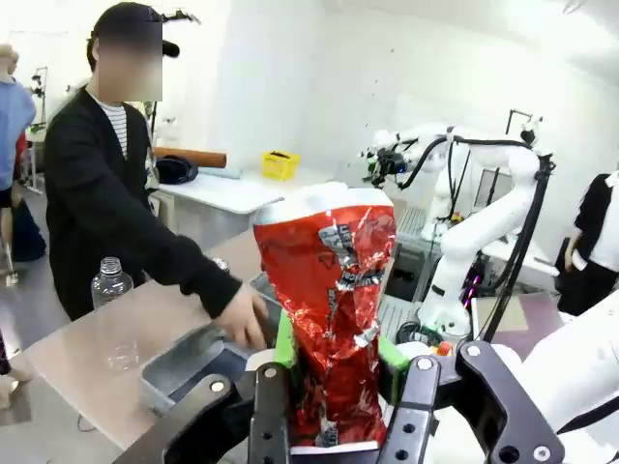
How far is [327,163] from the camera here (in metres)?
3.981

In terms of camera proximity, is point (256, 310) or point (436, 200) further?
point (436, 200)

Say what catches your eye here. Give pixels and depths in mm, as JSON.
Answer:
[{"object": "crushed red can", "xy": [329, 280], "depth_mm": 118}]

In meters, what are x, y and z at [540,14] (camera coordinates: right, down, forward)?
(2.454, -2.374, 2.600)

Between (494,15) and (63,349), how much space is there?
4.225m

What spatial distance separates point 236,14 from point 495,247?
2442 mm

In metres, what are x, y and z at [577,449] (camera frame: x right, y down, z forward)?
(0.624, 0.496, 0.527)

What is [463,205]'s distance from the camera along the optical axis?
292.0 centimetres

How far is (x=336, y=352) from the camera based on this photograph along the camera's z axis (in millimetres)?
120

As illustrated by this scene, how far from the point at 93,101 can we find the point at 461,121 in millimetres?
3481

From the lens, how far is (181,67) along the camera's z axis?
2.291 metres

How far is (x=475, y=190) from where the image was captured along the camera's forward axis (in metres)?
2.838

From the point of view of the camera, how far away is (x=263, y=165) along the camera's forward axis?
276.9cm

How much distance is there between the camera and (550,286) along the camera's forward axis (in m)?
1.948

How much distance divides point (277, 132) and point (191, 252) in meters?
2.839

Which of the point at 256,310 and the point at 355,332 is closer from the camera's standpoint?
the point at 355,332

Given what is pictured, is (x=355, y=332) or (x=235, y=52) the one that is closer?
(x=355, y=332)

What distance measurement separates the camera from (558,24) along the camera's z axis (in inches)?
100.16
